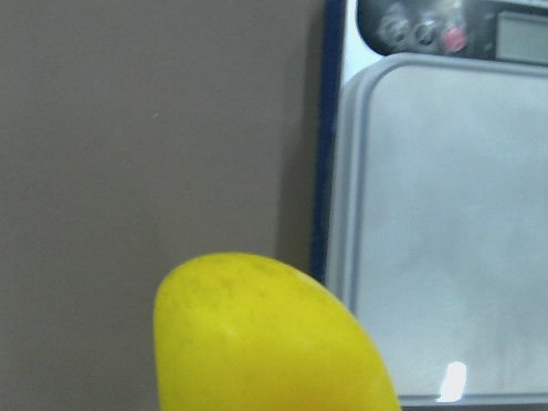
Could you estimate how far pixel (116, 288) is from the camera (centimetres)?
23.3 centimetres.
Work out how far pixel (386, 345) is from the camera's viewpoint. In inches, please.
8.6 inches.
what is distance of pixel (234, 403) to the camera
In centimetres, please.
13.5 centimetres.
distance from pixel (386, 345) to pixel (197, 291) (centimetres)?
10.0 centimetres.
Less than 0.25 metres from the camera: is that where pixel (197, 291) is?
Yes.
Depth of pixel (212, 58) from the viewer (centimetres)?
24.2 centimetres.
